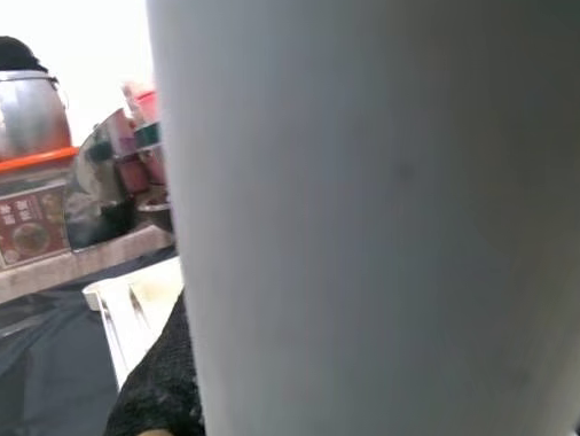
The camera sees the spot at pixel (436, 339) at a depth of 56 mm.
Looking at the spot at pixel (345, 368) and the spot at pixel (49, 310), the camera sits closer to the spot at pixel (345, 368).
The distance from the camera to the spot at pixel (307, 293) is 56 mm.
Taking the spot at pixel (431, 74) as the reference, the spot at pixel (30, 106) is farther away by 1191 mm.
